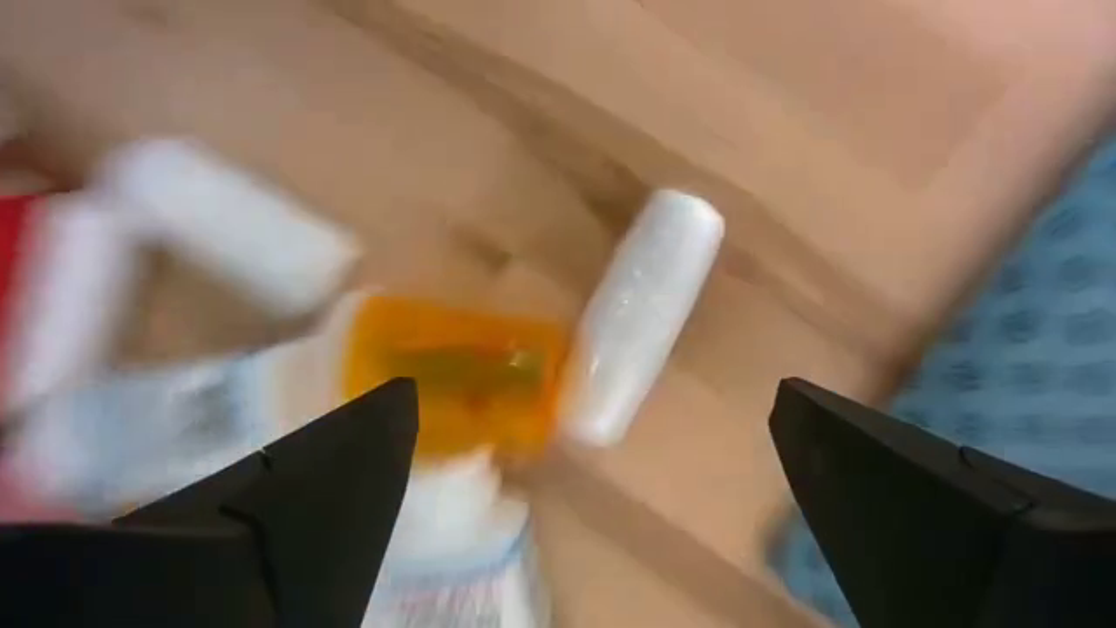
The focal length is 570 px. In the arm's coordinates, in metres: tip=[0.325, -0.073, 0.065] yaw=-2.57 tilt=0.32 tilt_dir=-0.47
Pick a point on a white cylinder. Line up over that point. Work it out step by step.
White cylinder: at (640, 304)
Spot straight below the gripper: (629, 346)
Error right in the picture: about 0.004 m
Error up in the picture: about 0.016 m
Picture right, in the arm's axes = (cos(yaw), sin(yaw)) = (cos(-2.57), sin(-2.57)) = (-0.841, -0.541)
Picture up, in the arm's axes = (-sin(yaw), cos(yaw)) = (0.541, -0.841)
Move = error right * picture right + error up * picture up = 0.004 * (-0.841, -0.541) + 0.016 * (0.541, -0.841) = (0.005, -0.016) m
Goal = tip + move = (0.325, -0.073) + (0.005, -0.016) = (0.330, -0.089) m
Length of the move = sqrt(0.005^2 + (-0.016)^2) = 0.017 m
Lined up before the move (within 0.02 m)? 0.017 < 0.02, so yes
